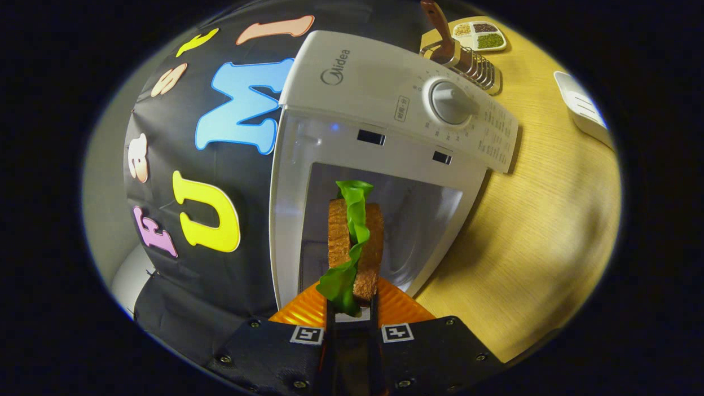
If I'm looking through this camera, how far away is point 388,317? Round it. 7cm, roughly.
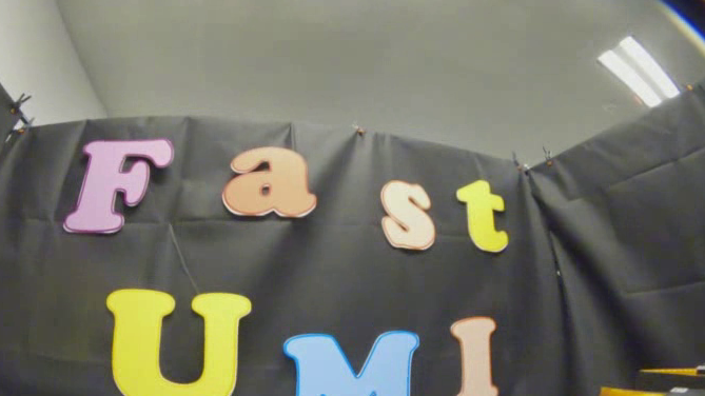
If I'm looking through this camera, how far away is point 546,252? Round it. 115cm, roughly.
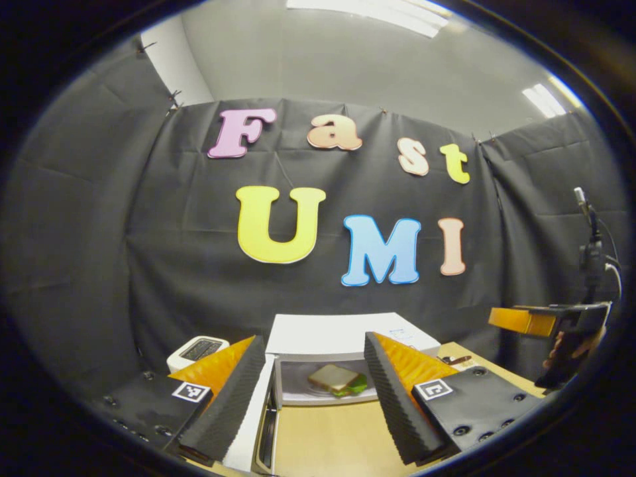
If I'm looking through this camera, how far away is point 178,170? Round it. 74cm, roughly.
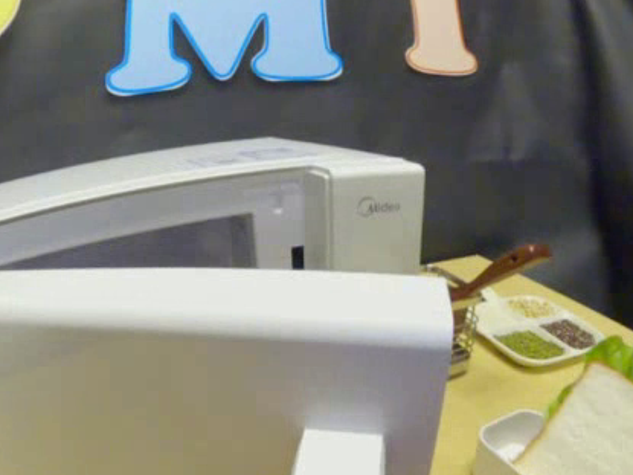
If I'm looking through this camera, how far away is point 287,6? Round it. 70cm, roughly.
